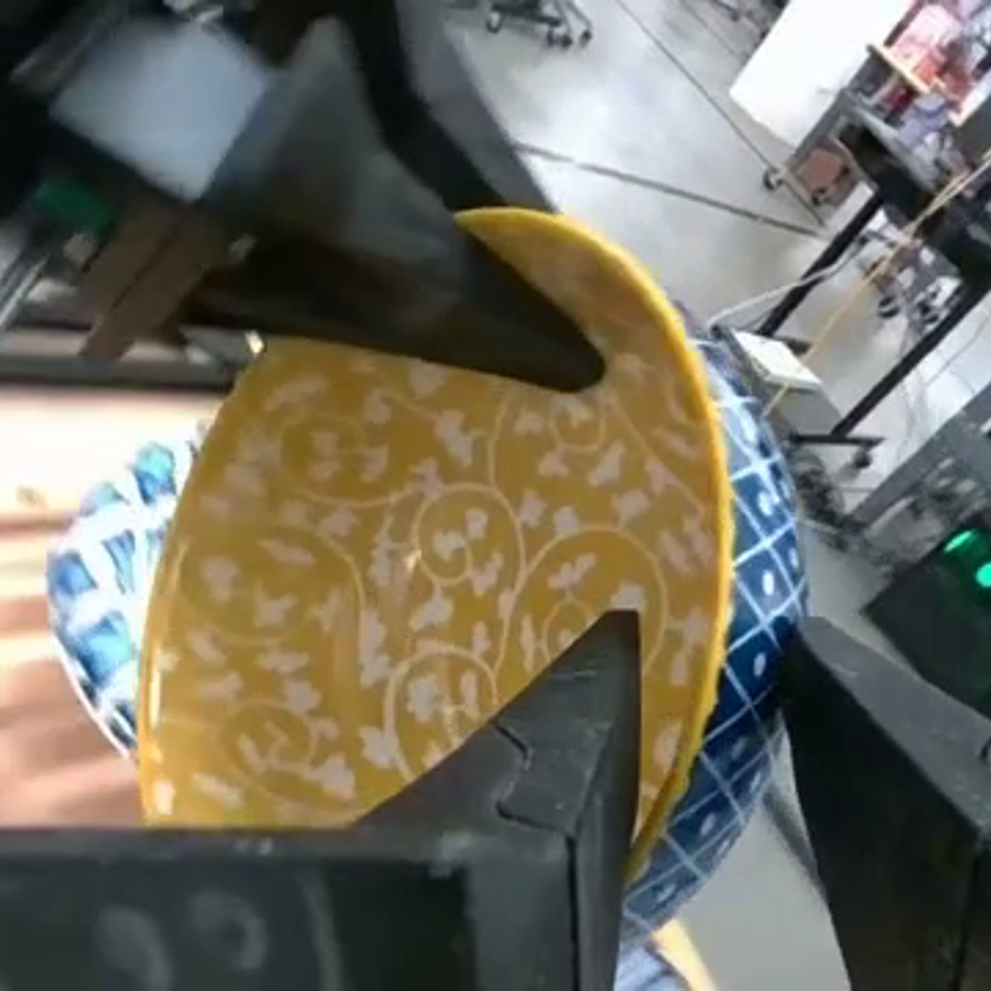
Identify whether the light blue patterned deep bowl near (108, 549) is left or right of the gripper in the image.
Left.
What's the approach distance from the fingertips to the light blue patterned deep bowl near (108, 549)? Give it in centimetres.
19.9 cm.
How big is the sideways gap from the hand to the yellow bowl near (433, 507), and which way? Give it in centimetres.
4.8 cm to the left.
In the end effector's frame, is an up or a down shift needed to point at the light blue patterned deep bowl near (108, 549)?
Down.
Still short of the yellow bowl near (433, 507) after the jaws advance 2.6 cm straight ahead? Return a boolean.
True
